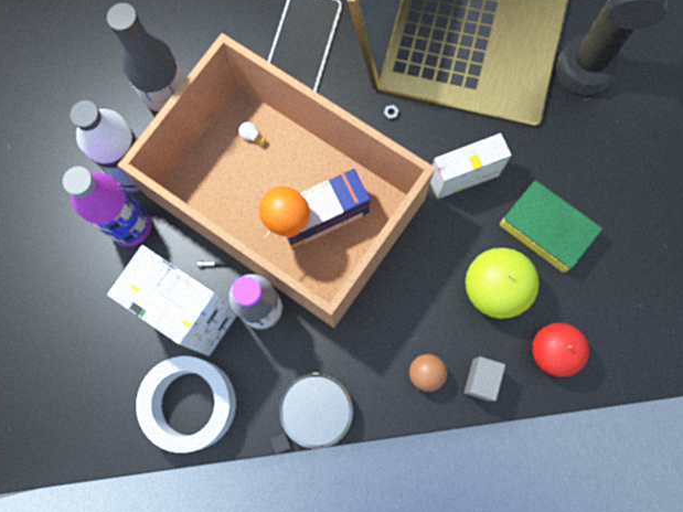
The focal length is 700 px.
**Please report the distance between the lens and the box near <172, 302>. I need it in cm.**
approximately 72.0 cm

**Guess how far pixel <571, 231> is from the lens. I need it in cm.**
approximately 86.1 cm

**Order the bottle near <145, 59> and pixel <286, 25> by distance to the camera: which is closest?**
the bottle near <145, 59>

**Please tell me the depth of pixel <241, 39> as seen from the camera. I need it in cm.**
approximately 95.6 cm

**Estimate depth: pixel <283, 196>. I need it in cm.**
approximately 77.8 cm

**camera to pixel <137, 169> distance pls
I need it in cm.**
approximately 82.2 cm

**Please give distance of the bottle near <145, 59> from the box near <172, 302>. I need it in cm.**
approximately 27.4 cm

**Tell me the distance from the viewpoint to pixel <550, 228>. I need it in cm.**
approximately 86.1 cm

